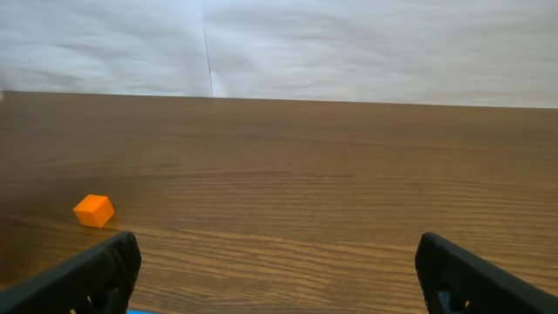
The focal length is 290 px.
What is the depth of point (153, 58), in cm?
61.4
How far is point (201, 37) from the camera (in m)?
0.579
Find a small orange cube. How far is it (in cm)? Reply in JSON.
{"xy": [93, 210], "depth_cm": 32.2}
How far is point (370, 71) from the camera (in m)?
0.579
